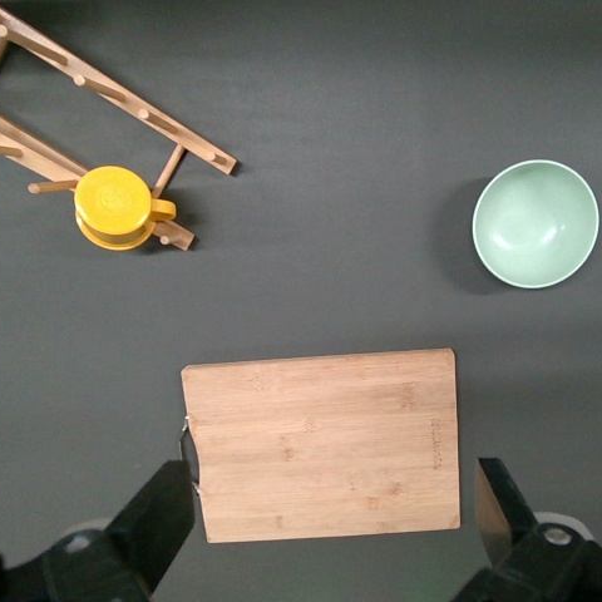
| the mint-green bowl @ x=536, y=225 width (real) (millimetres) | 134 |
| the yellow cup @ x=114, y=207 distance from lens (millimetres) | 459 |
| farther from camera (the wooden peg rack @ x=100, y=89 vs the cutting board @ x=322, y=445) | cutting board |
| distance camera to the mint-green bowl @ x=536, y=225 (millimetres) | 556 |
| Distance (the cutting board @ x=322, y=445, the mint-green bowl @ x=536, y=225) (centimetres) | 37 |
